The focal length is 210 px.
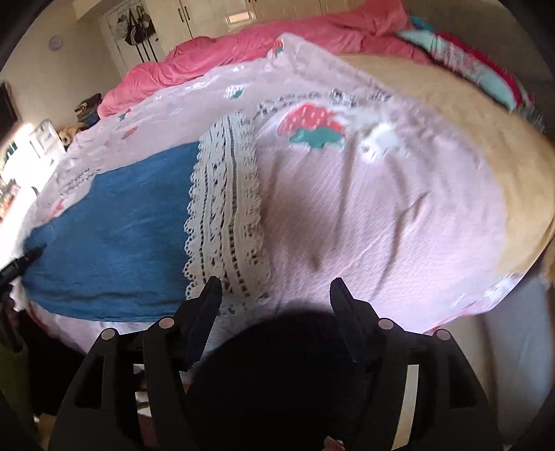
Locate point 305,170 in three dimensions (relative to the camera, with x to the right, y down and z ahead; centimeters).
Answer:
(2.5, -4.9, 17.6)

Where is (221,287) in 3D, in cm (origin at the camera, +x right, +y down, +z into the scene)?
(-3.0, 3.3, 11.3)

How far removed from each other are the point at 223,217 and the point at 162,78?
0.873 meters

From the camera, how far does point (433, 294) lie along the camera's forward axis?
14.4cm

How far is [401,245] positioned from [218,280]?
0.132m

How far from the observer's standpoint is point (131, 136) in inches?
15.39

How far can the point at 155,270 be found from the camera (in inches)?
6.11

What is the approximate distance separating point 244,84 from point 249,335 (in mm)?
474

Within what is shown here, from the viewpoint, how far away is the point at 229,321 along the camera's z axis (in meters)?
0.149

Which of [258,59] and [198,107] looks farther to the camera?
[258,59]

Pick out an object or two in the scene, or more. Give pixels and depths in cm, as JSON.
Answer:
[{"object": "pants", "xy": [114, 222], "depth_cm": 19.4}]

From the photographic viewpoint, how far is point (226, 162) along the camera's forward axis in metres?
0.189

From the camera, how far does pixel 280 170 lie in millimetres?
181

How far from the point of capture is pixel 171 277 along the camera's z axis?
15.0 centimetres

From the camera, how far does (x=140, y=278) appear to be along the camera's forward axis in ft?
0.503

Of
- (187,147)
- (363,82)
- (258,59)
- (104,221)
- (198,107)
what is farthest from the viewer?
(258,59)

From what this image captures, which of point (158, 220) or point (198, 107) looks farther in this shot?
point (198, 107)

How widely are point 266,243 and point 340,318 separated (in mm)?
78
